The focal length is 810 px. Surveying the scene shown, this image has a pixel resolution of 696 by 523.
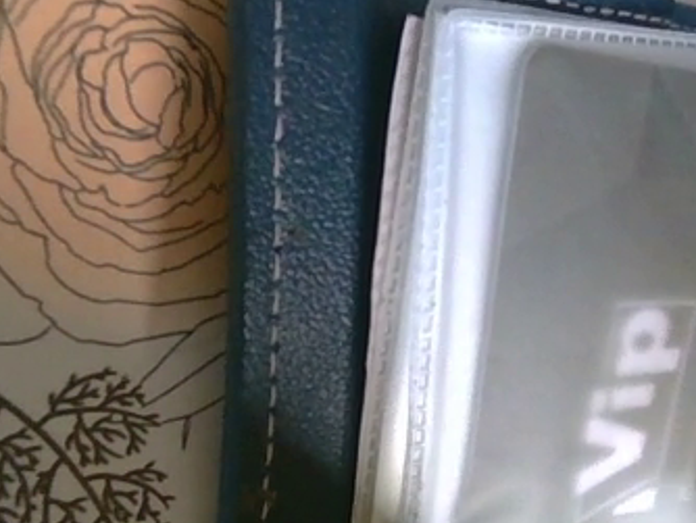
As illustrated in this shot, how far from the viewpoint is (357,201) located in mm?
75

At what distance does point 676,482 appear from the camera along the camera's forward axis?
10.8 centimetres

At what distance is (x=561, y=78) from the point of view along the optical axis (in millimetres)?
82

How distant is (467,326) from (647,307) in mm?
29

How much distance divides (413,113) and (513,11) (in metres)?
0.014

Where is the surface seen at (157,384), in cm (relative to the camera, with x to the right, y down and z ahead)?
(-1.7, 1.1, 7.5)

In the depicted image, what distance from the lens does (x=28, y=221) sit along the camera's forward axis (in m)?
0.066

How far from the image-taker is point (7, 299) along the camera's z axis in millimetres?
66

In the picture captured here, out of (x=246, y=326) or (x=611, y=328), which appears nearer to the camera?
(x=246, y=326)

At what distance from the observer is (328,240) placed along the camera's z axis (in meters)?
0.074

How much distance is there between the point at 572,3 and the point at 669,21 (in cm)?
1.7

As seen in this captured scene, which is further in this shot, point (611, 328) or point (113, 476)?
point (611, 328)

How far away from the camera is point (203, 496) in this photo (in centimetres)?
7.9

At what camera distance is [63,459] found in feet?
0.232

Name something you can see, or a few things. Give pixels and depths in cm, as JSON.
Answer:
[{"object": "card holder", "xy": [280, 230], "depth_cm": 7.1}]

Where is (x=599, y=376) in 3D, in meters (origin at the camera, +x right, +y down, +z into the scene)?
(0.030, 0.014, 0.096)
